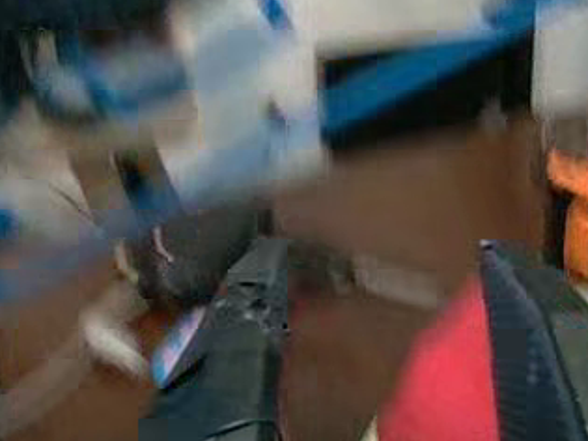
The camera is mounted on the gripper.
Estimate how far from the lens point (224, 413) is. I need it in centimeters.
Approx. 7.6 centimeters
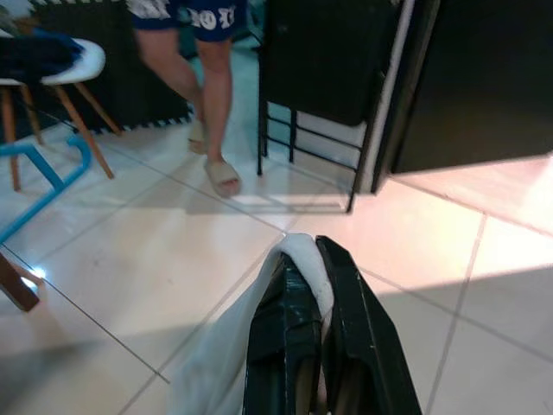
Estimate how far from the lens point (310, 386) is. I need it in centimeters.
Approx. 6.4 centimeters
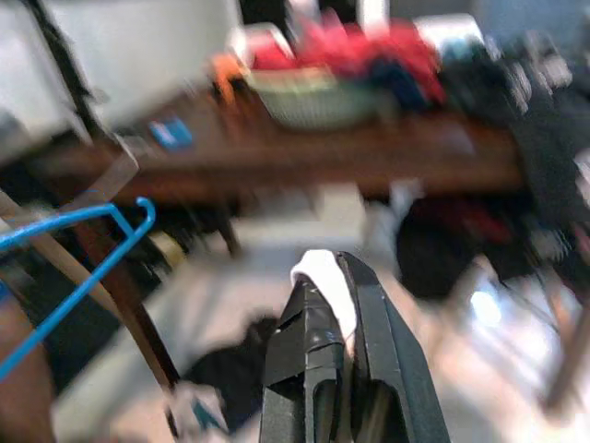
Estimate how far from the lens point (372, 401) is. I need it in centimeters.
Approx. 6.6 centimeters
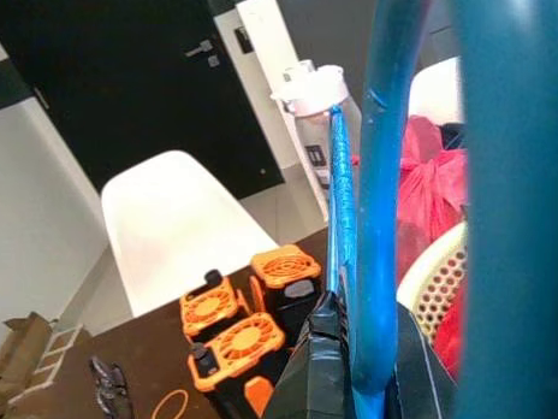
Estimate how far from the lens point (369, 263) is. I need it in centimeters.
Approx. 6.8 centimeters
